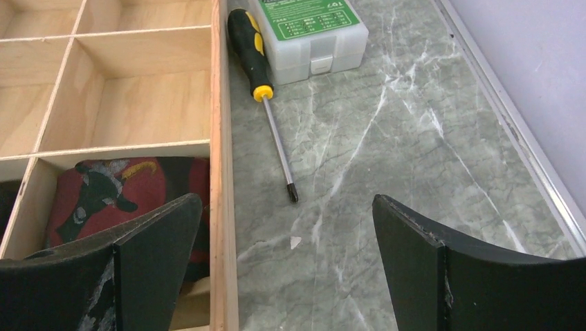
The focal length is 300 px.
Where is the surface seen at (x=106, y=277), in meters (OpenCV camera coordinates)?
(-0.048, 0.029, 0.078)

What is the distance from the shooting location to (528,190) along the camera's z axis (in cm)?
23.1

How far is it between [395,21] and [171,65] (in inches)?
9.37

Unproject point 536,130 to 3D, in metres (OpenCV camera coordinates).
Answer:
(0.240, -0.034, 0.288)

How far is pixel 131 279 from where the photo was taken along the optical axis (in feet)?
0.29

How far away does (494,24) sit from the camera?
0.33 meters

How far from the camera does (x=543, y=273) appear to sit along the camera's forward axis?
0.150ft

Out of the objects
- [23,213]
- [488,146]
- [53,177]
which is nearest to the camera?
[23,213]

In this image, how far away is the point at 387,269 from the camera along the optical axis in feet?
0.42

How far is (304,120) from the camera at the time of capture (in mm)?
260

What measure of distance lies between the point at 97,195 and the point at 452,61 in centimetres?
32.1

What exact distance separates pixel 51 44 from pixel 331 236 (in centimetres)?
26.3

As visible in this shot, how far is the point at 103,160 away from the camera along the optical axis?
0.17m

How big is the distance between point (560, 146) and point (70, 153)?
39.0cm

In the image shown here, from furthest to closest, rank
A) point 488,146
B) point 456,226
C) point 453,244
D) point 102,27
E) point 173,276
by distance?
point 102,27 > point 488,146 > point 456,226 > point 173,276 > point 453,244

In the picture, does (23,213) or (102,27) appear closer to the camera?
(23,213)

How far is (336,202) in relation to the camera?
0.22 m

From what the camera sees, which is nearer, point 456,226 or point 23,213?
point 23,213

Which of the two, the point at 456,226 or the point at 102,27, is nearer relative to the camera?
the point at 456,226

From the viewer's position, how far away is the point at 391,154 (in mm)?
245

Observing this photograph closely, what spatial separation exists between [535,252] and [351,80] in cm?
19.9

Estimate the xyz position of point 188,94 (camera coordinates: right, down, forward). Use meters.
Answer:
(-0.093, -0.063, 0.267)

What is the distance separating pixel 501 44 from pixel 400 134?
0.603 feet
